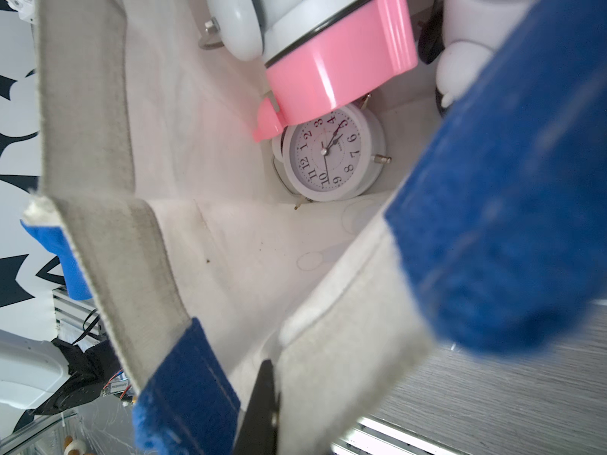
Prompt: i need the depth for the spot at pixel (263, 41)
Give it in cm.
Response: 11.5

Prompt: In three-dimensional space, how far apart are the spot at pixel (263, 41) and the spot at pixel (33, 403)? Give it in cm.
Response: 46.4

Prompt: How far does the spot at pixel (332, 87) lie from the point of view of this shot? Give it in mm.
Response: 116

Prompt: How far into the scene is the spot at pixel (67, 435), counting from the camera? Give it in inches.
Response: 23.7

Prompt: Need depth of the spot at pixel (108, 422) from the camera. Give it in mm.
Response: 541

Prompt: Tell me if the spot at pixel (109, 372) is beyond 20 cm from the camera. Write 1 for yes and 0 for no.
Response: 1

